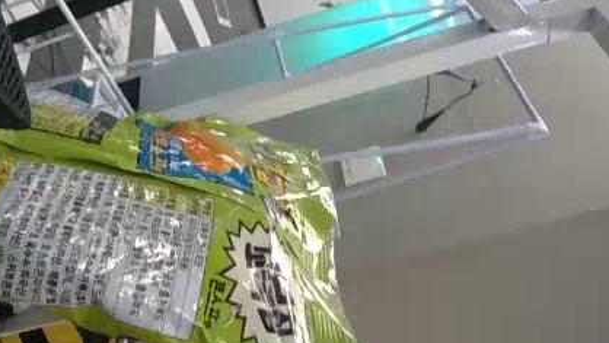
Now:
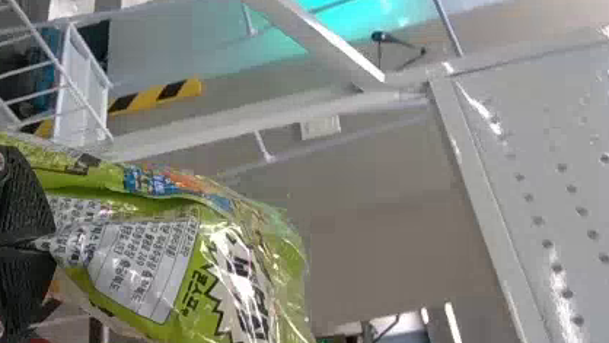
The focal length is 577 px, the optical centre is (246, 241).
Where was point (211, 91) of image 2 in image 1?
hidden
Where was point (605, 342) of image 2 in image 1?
out of view
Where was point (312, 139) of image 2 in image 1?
[356, 184]
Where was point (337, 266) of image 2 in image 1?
[387, 322]
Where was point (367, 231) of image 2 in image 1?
[420, 282]
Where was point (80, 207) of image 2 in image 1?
moved
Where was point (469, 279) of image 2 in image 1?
[535, 334]
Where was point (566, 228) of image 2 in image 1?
out of view
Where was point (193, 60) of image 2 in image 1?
hidden
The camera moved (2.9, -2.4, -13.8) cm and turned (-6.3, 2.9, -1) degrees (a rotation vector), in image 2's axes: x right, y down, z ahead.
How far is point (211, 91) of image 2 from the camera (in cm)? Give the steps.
Same point in image 1: hidden, so can't triangulate
Depth by eye ≈ 195.3 cm
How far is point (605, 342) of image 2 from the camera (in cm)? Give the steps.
Same point in image 1: out of view, so can't triangulate
Depth by eye ≈ 29.2 cm
